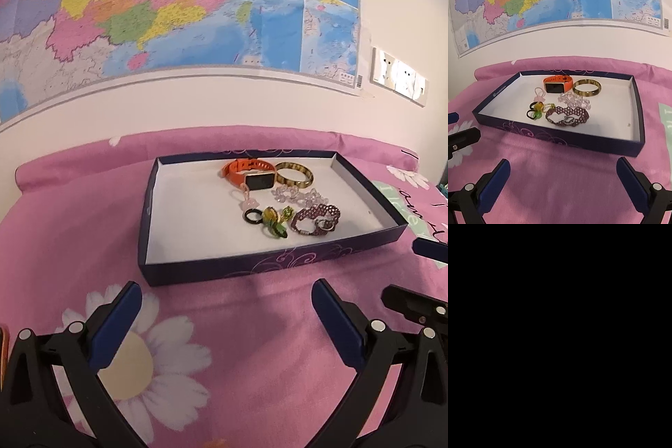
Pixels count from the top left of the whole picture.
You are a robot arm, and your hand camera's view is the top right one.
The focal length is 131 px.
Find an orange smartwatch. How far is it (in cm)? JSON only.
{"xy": [556, 83], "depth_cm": 25.6}
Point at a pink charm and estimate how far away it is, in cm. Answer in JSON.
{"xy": [539, 97], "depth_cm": 26.3}
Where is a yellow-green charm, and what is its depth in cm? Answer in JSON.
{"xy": [538, 111], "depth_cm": 22.5}
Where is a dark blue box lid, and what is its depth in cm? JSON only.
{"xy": [562, 139], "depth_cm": 16.6}
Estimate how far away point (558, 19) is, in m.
0.279
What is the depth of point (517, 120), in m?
0.225
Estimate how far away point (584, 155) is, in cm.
16.0
